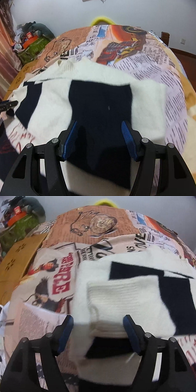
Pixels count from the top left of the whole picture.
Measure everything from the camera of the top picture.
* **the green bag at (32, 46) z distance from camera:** 1021 mm
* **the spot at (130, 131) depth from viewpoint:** 86 mm
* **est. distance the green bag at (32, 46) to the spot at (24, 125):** 1488 mm
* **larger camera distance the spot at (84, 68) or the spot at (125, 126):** the spot at (84, 68)
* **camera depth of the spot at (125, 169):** 83 mm
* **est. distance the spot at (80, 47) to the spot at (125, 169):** 385 mm
